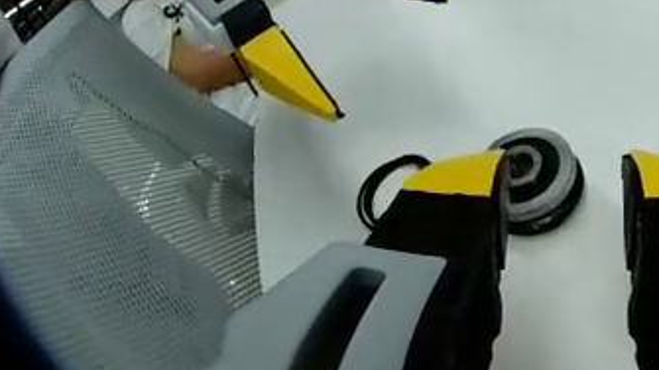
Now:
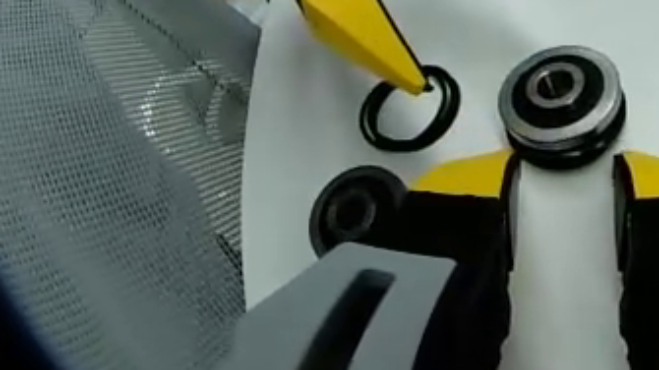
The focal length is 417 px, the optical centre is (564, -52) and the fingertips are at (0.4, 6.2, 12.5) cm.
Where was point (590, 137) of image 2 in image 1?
[553, 206]
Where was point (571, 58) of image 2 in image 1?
[529, 140]
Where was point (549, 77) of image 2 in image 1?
[513, 159]
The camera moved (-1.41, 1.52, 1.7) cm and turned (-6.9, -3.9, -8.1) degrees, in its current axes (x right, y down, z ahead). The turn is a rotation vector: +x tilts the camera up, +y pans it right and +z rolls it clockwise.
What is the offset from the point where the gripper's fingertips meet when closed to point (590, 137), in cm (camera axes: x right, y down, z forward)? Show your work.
Match in image 1: (553, 206)
Lens distortion: too large to triangulate
Depth ~ 11.8 cm
Right of the camera ~ 0.8 cm
Down from the camera ~ 5.8 cm
Offset = (right, down, depth) - fingertips = (0.8, 5.8, 11.8) - (0.4, 6.2, 12.5) = (0.4, -0.4, -0.7) cm
Between the fingers? yes
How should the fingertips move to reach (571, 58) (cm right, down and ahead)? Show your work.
Match in image 1: (529, 140)
Lens distortion: too large to triangulate
Depth ~ 14.1 cm
Right of the camera = (x - centre x) * depth / focal length = (571 - 564) * 14.1 / 417 = 0.2 cm
Down from the camera = (y - centre y) * depth / focal length = (58 - (-52)) * 14.1 / 417 = 3.7 cm
Offset = (right, down, depth) - fingertips = (0.2, 3.7, 14.1) - (0.4, 6.2, 12.5) = (-0.2, -2.5, 1.6) cm
Between the fingers? no
